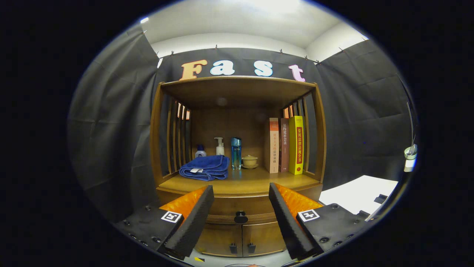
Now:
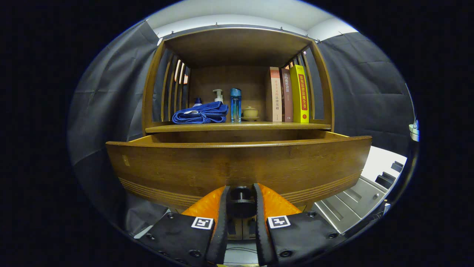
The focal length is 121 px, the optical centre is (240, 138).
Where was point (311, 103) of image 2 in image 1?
[305, 154]
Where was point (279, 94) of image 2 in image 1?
[276, 147]
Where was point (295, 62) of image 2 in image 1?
[294, 109]
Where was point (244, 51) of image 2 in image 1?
[244, 99]
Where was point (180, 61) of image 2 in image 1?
[181, 104]
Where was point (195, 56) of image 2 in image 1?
[195, 100]
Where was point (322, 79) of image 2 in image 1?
[319, 138]
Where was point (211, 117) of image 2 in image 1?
[215, 175]
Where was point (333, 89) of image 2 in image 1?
[331, 119]
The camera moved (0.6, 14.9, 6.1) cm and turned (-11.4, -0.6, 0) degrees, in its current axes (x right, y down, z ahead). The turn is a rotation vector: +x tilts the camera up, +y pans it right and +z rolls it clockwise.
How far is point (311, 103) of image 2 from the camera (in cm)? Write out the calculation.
Match in image 1: (305, 154)
Lens distortion: too large to triangulate
Depth: about 37.5 cm
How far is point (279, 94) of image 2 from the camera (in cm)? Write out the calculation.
Match in image 1: (276, 147)
Lens distortion: too large to triangulate
Depth: about 44.2 cm
